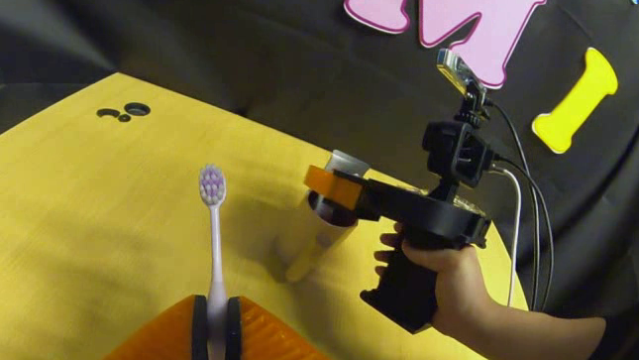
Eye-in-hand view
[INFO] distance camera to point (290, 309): 36 cm
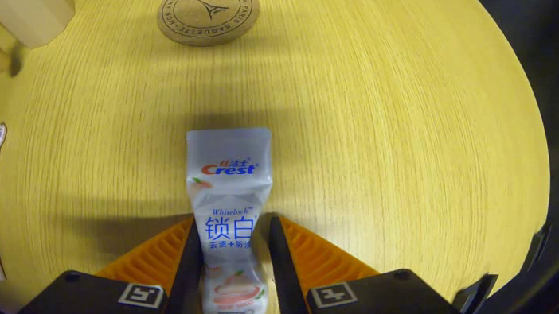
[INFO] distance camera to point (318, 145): 17 cm
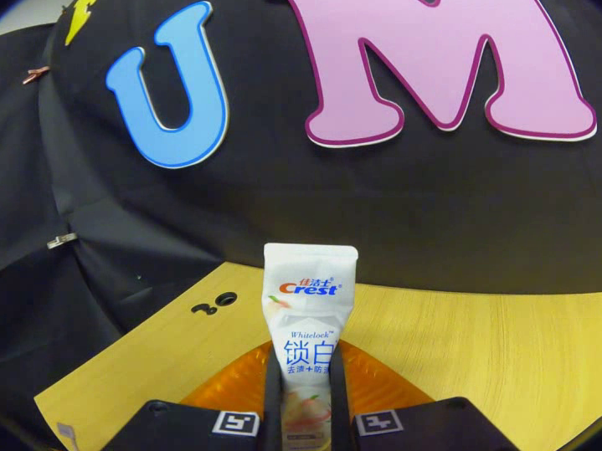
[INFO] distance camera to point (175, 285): 75 cm
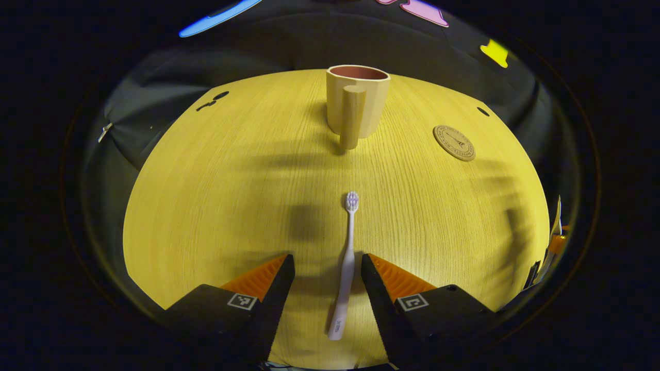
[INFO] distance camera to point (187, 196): 17 cm
